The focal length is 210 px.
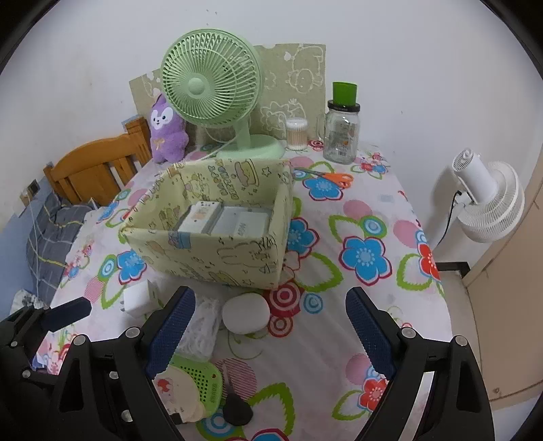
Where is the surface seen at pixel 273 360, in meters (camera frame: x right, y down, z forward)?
(0.004, 0.141, 0.200)

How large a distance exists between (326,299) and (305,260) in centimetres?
6.4

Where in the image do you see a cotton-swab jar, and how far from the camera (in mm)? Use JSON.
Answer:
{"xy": [297, 134], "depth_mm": 483}

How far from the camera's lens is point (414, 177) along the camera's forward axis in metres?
0.588

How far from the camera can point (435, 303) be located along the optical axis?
0.212m

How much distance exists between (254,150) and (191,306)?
44.7 centimetres

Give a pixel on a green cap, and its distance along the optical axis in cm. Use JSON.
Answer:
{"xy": [344, 94], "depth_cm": 33.9}

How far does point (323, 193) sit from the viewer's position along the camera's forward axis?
0.384 metres

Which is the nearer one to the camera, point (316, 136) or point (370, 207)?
point (370, 207)

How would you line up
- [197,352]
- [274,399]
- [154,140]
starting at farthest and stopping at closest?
1. [154,140]
2. [197,352]
3. [274,399]

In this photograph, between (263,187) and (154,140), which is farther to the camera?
(154,140)

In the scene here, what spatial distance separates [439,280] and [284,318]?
0.242m

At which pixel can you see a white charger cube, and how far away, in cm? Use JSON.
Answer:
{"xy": [136, 299], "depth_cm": 23.3}

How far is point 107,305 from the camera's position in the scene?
25.0cm

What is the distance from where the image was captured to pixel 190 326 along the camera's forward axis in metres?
0.209

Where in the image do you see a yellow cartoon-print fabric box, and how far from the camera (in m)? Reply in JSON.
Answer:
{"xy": [217, 258], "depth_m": 0.212}

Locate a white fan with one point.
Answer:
(485, 200)

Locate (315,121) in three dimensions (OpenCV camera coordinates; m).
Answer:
(0.130, -0.314, 0.523)

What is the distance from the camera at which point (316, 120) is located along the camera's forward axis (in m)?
0.521

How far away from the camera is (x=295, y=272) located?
10.81 inches

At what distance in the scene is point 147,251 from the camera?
0.780 feet

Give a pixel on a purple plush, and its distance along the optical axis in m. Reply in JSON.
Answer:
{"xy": [168, 132], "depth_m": 0.486}

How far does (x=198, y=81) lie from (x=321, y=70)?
329mm
